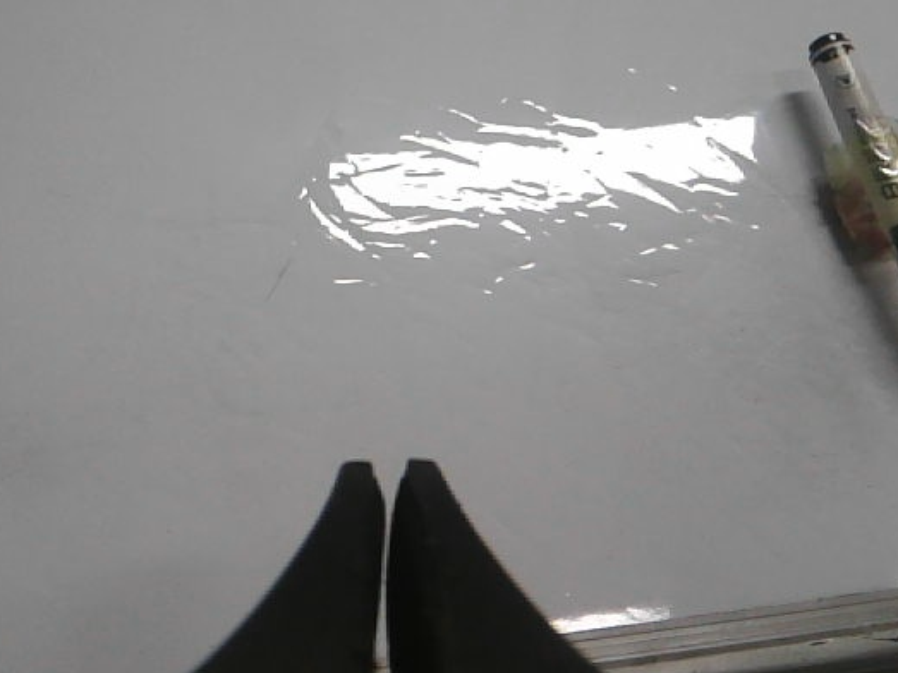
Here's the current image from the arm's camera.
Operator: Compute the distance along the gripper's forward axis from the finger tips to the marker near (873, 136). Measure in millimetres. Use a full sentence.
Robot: Projected onto the approach axis, the distance from the fingertips to the marker near (873, 136) comes to 201 millimetres.
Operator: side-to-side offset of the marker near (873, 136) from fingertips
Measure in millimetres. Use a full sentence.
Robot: Measured sideways from the fingers, the position of the marker near (873, 136) is 174 millimetres to the right.
